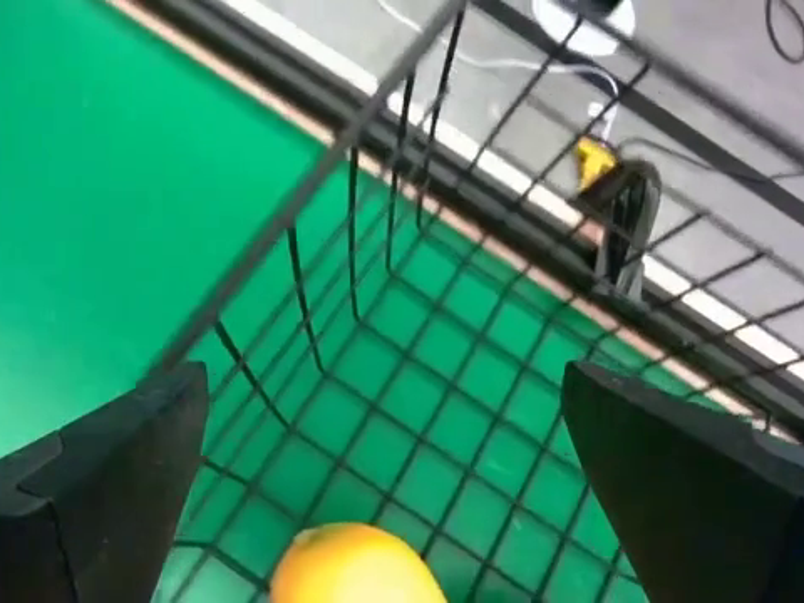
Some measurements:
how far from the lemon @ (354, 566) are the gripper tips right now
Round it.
It's 4 in.

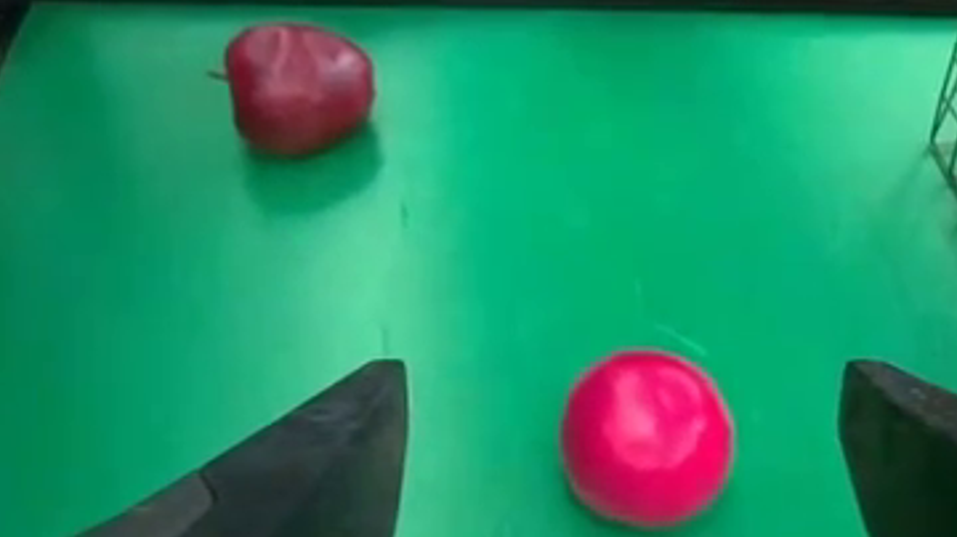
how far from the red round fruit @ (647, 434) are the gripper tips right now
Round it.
It's 9 in.

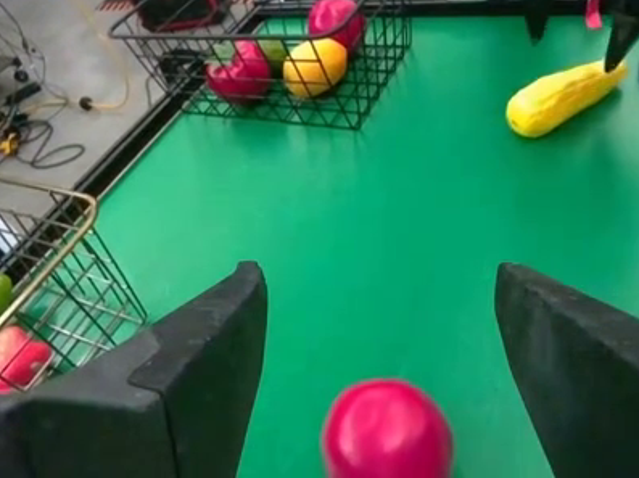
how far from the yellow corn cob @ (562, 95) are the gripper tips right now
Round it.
It's 15 in.

